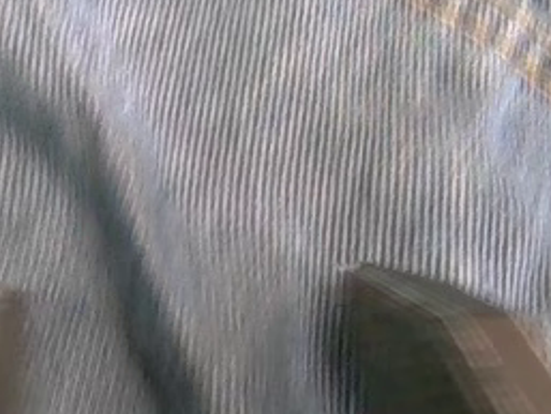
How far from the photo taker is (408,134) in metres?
0.125

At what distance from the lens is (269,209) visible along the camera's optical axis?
0.377 ft

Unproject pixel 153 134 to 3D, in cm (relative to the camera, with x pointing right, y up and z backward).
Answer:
(-1.7, 1.0, -11.5)

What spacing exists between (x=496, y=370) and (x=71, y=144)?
6.3 centimetres

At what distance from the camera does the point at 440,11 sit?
0.135m

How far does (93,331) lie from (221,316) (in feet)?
0.052

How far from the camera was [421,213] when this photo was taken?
118 millimetres

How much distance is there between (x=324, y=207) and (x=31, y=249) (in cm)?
4.0

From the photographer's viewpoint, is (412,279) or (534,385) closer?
(534,385)

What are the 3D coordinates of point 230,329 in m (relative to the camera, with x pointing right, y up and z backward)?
(-0.006, -0.015, -0.101)

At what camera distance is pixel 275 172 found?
119 mm

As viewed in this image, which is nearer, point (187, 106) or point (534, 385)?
point (534, 385)

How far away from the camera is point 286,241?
111 mm

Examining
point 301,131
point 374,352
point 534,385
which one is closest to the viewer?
point 534,385

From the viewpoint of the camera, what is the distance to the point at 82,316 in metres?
0.101

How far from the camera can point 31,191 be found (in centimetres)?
10.8

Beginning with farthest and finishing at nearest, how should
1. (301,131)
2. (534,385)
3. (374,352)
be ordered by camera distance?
(301,131), (374,352), (534,385)

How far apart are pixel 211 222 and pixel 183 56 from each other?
0.088 feet

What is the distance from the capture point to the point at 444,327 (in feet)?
0.260

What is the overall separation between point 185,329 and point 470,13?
6.9 cm

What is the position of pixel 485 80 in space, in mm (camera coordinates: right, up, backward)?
(30, 18, -132)
